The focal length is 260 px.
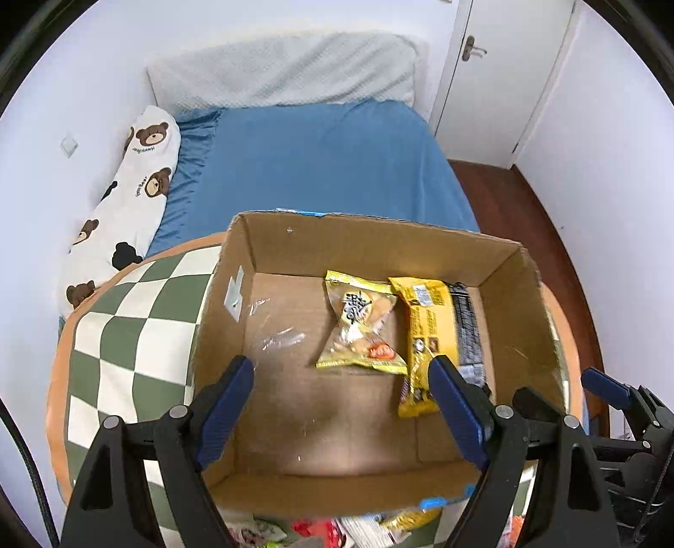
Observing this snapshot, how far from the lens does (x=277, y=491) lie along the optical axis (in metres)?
0.162

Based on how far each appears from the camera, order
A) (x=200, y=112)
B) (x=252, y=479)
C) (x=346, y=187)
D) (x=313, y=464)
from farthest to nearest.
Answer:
(x=200, y=112), (x=346, y=187), (x=313, y=464), (x=252, y=479)

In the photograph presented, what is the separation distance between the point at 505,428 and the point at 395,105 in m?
1.558

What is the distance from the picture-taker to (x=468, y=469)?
0.609 ft

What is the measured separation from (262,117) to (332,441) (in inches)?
53.58

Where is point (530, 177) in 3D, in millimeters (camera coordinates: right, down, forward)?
(1566, -814, 1593)

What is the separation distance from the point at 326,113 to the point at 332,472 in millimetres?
1376

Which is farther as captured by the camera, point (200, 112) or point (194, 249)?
point (200, 112)

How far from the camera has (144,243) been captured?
0.751 metres

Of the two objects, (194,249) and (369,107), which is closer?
(194,249)

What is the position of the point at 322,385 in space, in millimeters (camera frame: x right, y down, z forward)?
(-16, 120, 263)

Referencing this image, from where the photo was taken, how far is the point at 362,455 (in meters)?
0.227

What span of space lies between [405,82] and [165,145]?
1.303 meters

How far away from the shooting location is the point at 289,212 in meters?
0.240

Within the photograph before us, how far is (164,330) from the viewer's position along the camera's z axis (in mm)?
268

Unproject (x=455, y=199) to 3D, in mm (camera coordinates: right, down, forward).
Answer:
(447, -287, 890)

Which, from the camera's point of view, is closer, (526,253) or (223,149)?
(526,253)

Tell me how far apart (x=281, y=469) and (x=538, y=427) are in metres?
0.249

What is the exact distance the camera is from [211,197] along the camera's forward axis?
2.868 feet

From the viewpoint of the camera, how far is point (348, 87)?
1.181 m

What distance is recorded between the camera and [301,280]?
32.0 centimetres

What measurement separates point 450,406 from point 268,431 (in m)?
0.219

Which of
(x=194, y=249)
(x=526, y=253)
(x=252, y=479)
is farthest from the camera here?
(x=194, y=249)
